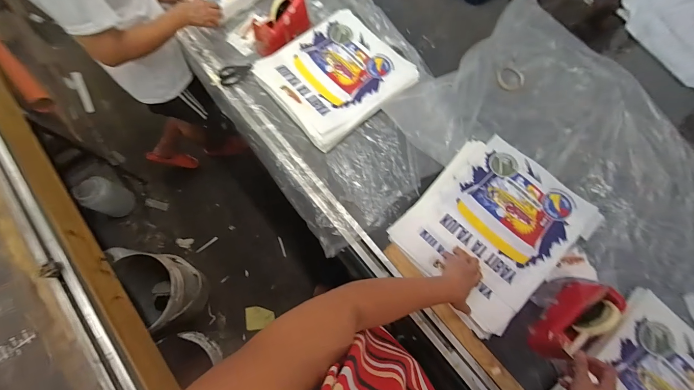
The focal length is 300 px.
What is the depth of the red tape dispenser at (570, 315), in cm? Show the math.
Endpoints: (606, 285), (547, 358)
Actual size ≈ 20.5 cm
Apparent size = sqrt((606 - 547)^2 + (358 - 285)^2) = 94 px
Depth = focal length * actual size / apparent size = 300 * 20.5 / 94 = 65.4 cm
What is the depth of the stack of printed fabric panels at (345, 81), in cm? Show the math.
Endpoints: (285, 112), (379, 37)
Actual size ≈ 36.0 cm
Apparent size = sqrt((379 - 285)^2 + (112 - 37)^2) = 120 px
Depth = focal length * actual size / apparent size = 300 * 36.0 / 120 = 90.0 cm
